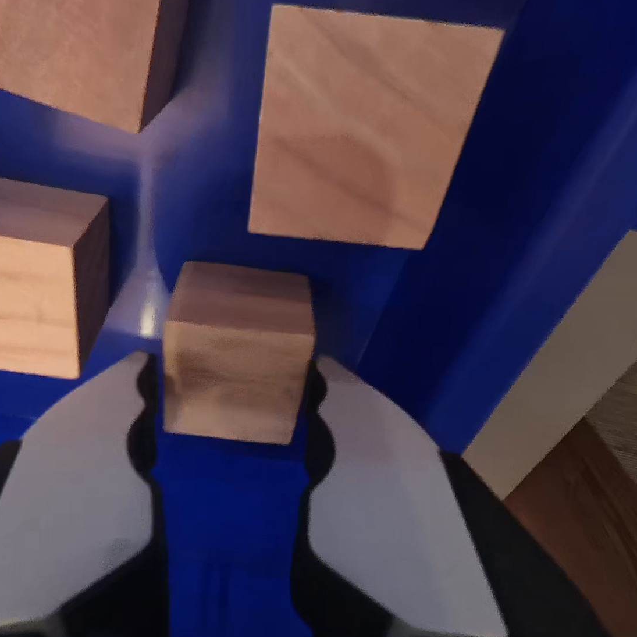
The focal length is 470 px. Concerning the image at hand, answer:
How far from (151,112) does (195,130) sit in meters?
0.029

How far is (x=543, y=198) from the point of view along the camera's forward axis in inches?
4.14

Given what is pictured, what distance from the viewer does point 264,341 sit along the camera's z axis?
119mm

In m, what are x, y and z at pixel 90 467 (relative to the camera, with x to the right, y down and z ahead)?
(-0.042, 0.027, 0.076)

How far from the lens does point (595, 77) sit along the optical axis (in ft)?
0.330

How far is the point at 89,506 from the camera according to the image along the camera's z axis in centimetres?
6.8

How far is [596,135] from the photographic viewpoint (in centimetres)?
9.7

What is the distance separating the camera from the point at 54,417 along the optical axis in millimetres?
87

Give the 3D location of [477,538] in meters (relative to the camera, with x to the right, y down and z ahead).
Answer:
(0.024, 0.036, 0.075)

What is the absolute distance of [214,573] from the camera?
0.147 metres

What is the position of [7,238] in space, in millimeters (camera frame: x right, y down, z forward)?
(-70, -18, 98)

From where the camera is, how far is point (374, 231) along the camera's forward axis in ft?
0.352

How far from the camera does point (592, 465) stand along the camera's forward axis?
48.1 cm
